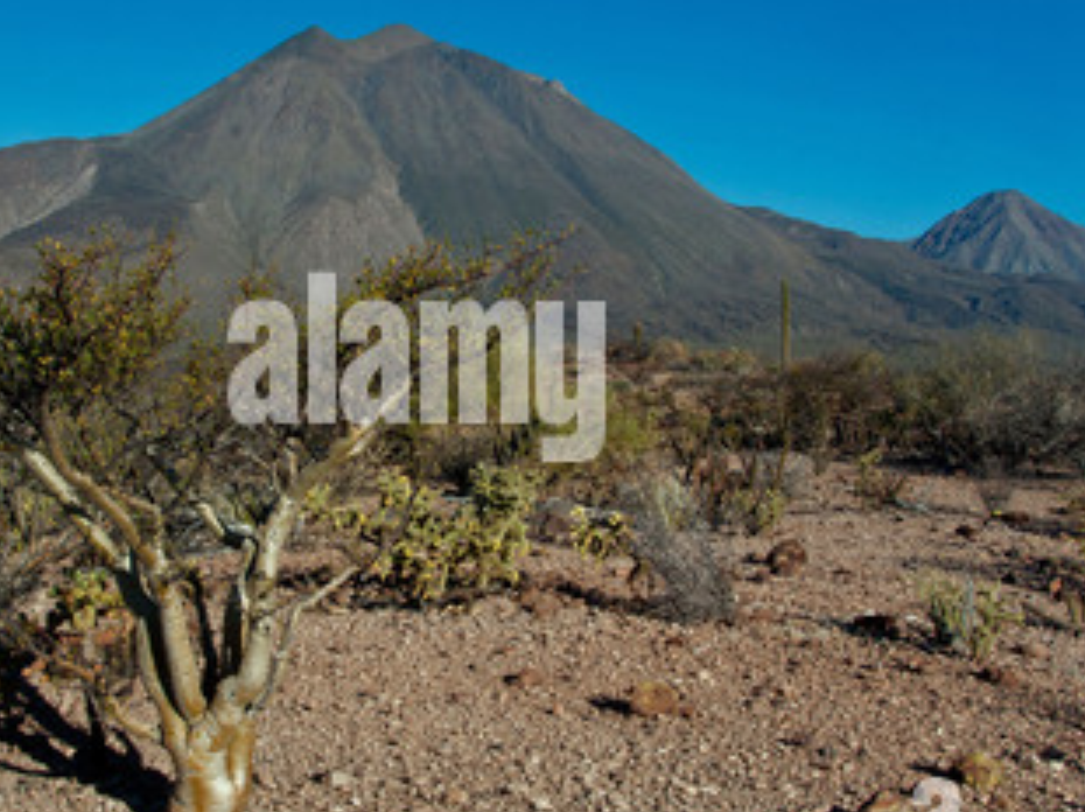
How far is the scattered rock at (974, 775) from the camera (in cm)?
388.9
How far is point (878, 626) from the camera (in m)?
5.90
